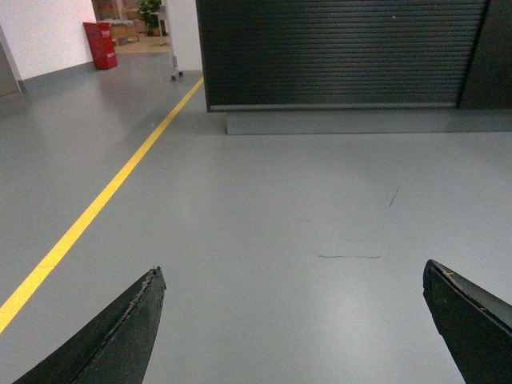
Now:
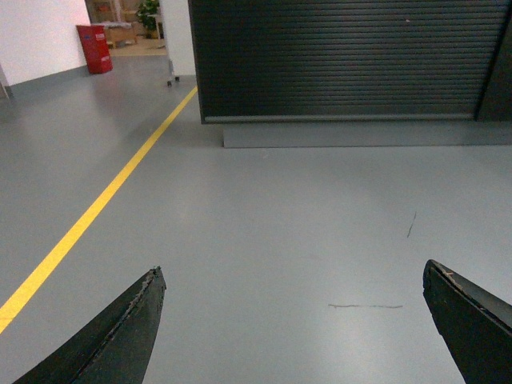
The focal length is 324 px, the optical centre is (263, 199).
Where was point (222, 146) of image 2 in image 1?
[226, 133]
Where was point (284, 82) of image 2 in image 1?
[283, 73]
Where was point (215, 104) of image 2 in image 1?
[220, 94]
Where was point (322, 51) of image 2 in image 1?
[317, 45]
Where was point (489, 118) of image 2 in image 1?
[470, 107]
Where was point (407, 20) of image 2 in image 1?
[394, 16]
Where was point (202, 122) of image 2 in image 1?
[208, 111]
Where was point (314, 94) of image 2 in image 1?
[311, 85]
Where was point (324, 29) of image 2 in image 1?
[319, 24]
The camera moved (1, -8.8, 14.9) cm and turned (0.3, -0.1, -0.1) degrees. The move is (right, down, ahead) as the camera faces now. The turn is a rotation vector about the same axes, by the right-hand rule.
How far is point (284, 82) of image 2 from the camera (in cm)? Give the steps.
Match in image 1: (283, 73)
Lens distortion: small
Corrected for the turn = (283, 73) rotated by (-0.3, 0.1, 0.1) degrees = (284, 75)
Shift in y = 75 - 82 = -7 px, too small to triangulate
Depth ~ 150.7 cm
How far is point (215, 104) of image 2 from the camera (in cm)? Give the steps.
Match in image 1: (220, 94)
Lens distortion: small
Corrected for the turn = (220, 94) rotated by (-0.3, 0.1, 0.1) degrees = (221, 96)
Shift in y = 96 - 104 = -8 px, too small to triangulate
Depth ~ 156.6 cm
